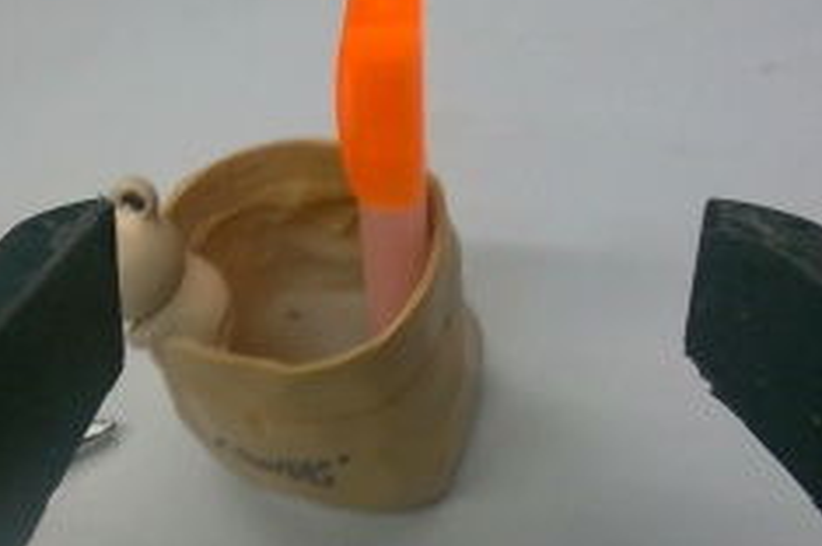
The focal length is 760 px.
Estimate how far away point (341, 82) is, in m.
0.14
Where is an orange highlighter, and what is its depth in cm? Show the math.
Location: (379, 61)
Endpoints: (345, 154), (425, 152)
Size in the image = √((425 - 345)² + (154 - 152)²) = 80 px
Actual size ≈ 1.5 cm
Depth = focal length × actual size / size in the image = 760 × 1.5 / 80 = 14.2 cm
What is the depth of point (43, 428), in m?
0.08
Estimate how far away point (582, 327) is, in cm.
21.9
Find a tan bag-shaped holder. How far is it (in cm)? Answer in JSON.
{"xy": [327, 411], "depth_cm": 15.8}
